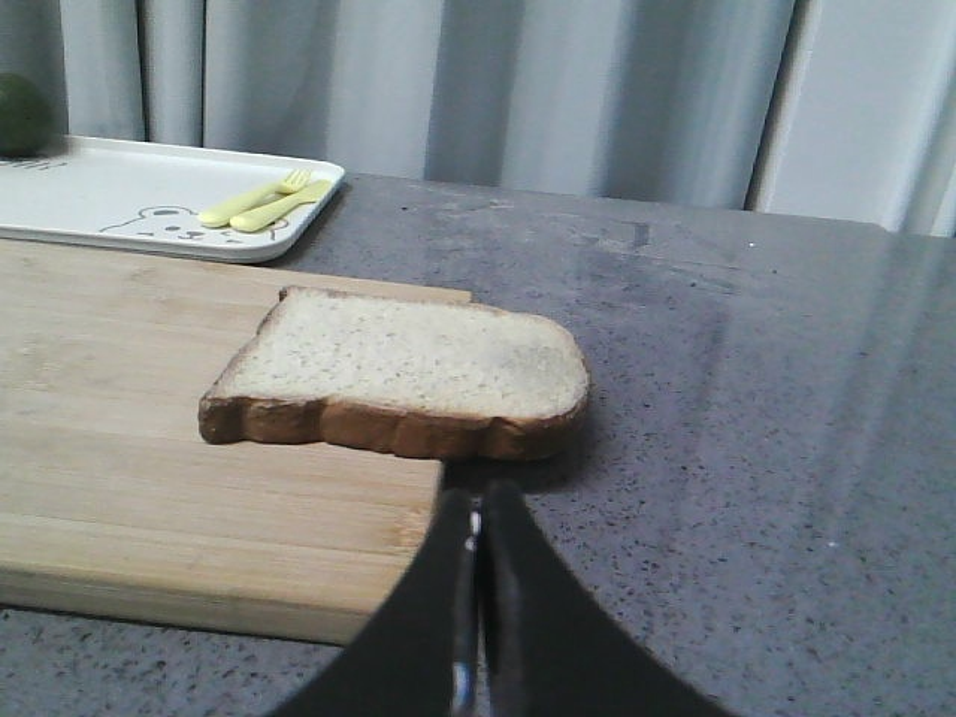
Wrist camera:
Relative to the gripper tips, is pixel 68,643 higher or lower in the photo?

Lower

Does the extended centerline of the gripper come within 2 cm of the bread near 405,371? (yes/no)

No

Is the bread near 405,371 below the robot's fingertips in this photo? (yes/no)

No

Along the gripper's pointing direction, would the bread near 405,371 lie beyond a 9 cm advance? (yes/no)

Yes

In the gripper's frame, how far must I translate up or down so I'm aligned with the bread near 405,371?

Down by 3.9 cm

